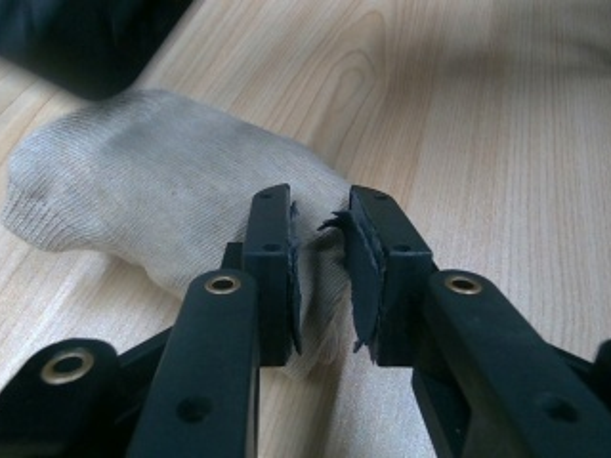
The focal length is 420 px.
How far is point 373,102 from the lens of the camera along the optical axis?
17.3 centimetres

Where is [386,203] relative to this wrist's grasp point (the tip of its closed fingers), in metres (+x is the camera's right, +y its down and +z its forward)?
(0.013, -0.008, -0.016)

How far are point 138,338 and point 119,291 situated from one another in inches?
0.68

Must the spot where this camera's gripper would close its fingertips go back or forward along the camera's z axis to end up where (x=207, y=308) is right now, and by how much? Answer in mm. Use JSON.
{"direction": "back", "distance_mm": 46}

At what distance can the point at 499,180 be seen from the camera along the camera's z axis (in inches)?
6.01

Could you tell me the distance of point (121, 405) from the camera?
2.35 inches

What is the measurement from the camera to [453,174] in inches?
6.01

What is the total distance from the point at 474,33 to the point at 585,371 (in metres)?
0.192

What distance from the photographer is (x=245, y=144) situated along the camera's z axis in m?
0.112

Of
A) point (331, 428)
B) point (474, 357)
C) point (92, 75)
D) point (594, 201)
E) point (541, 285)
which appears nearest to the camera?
point (474, 357)

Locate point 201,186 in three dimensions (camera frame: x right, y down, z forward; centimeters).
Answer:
(-2.6, -1.1, 10.1)

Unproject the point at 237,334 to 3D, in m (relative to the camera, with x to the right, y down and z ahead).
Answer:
(-0.010, 0.016, 0.060)

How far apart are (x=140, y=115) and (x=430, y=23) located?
16.5 cm

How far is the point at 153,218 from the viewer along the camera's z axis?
0.099m

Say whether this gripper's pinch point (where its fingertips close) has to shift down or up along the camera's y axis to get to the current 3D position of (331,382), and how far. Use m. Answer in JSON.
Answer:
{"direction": "down", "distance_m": 0.038}

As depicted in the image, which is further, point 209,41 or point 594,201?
point 209,41

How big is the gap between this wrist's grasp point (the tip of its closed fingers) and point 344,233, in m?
0.009

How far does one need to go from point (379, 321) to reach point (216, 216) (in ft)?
0.149

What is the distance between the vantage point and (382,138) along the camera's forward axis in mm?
161

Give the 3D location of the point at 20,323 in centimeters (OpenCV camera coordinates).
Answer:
(-7.9, 2.6, 11.1)

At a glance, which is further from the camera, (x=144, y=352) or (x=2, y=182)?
(x=2, y=182)

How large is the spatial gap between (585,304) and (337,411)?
0.082 metres

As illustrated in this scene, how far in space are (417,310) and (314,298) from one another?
27 millimetres

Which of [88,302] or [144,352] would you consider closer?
[144,352]

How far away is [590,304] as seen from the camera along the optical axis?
0.126 m

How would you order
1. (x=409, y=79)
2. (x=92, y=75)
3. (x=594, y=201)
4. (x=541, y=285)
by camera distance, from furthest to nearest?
(x=409, y=79) > (x=594, y=201) > (x=541, y=285) > (x=92, y=75)

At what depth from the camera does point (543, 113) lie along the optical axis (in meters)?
0.176
